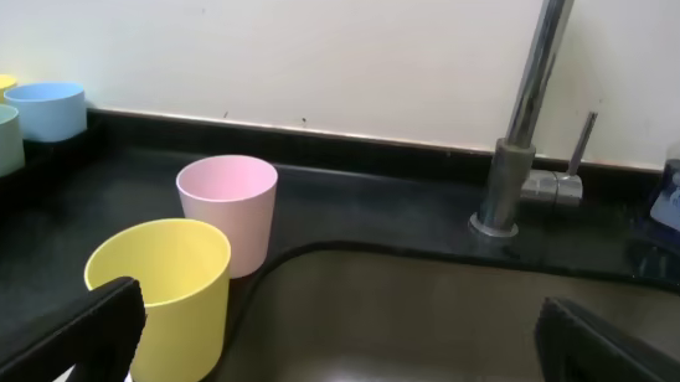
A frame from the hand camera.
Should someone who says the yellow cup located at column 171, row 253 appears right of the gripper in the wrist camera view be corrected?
yes

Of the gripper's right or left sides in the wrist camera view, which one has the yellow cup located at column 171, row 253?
left

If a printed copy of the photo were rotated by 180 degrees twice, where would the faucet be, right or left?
right

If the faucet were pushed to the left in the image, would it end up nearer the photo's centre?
yes

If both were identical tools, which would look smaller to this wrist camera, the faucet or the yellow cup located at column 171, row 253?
the faucet

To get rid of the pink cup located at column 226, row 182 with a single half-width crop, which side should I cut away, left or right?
left

